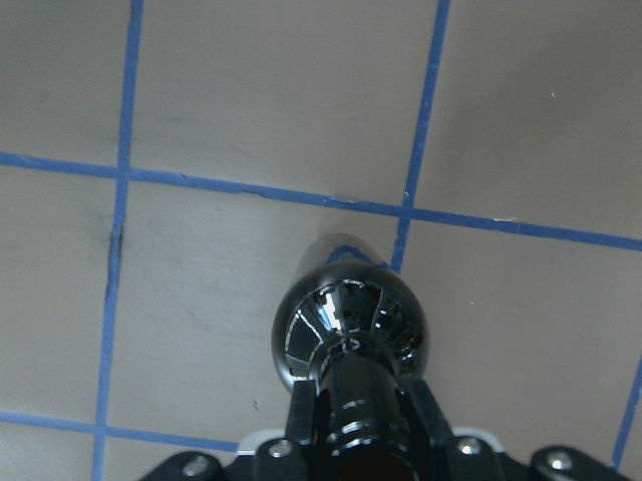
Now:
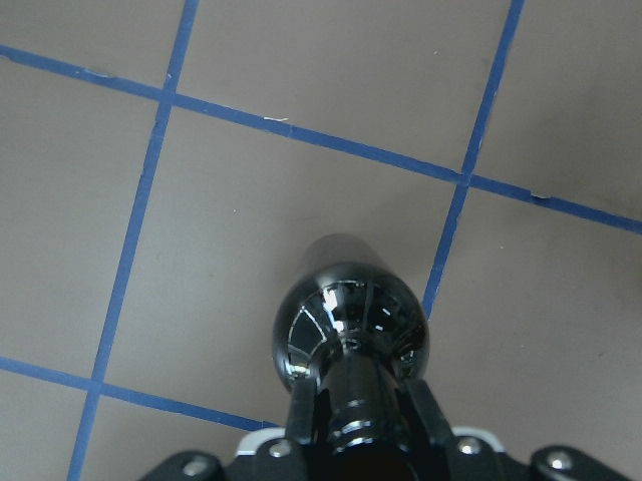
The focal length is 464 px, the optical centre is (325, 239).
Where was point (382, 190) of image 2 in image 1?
[603, 270]
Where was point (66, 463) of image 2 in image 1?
out of view
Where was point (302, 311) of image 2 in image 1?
moved
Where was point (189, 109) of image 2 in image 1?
[426, 221]
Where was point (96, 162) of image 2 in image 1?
hidden
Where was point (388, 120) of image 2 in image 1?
[606, 208]
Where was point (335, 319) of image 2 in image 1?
moved
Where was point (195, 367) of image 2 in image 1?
hidden
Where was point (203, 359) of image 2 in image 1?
hidden
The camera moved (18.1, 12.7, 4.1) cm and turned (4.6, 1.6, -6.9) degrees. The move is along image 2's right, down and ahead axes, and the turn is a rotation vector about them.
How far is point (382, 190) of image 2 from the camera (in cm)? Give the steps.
Same point in image 1: (603, 270)
Lens distortion: small
Without the rotation = (603, 270) rotated by (-4.6, -1.6, 6.9) degrees = (581, 339)
Parallax in x = 581 - 382 = 199 px
Pixels from centre = 581 - 325 = 256 px
Depth = (focal length · move right - pixels from centre · move ahead) / parallax = (464 · 18.1 - 256 · 4.1) / 199 = (8398.4 - 1049.6) / 199 = 7348.8 / 199 = 36.9 cm
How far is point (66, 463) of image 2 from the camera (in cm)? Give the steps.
Same point in image 1: out of view, so can't triangulate
Depth ≈ 38.0 cm
